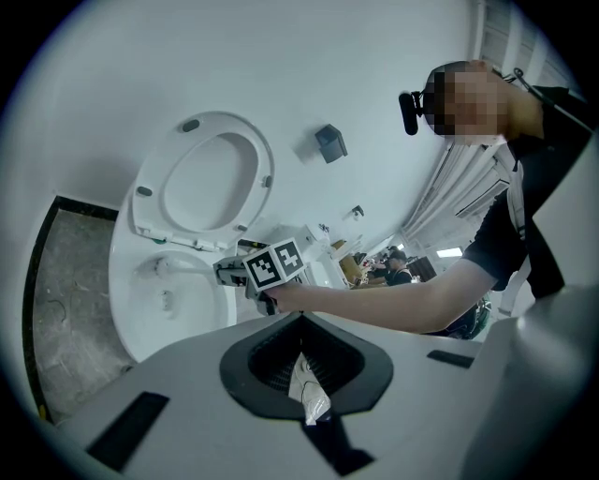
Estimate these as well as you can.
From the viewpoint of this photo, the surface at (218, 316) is 16.9 in away.
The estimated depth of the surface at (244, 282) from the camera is 10.7 in.
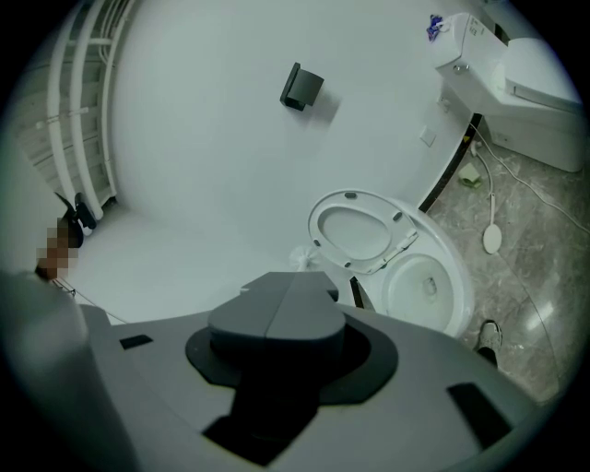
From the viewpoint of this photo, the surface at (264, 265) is 44.0 in away.
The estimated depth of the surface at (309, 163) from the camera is 26.9 in.
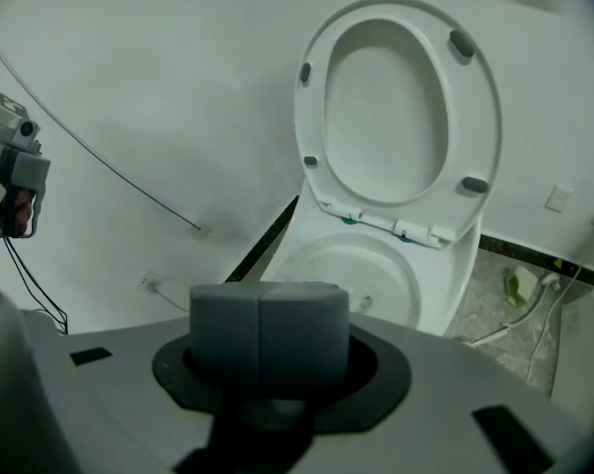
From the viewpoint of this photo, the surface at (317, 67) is 9.0 in away.
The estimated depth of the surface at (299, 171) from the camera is 39.5 in.
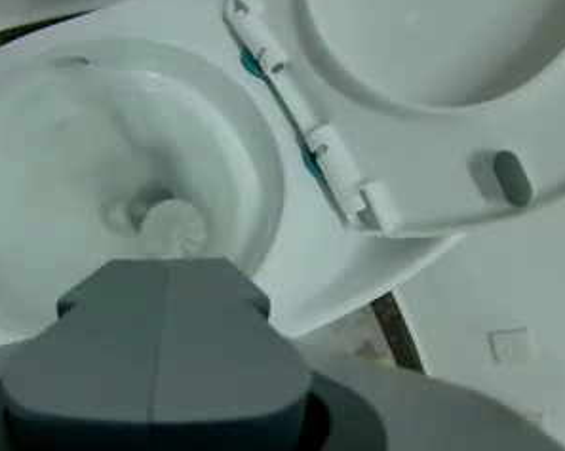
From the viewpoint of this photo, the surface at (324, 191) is 12.2 in away.
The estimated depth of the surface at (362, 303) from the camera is 10.2 in.
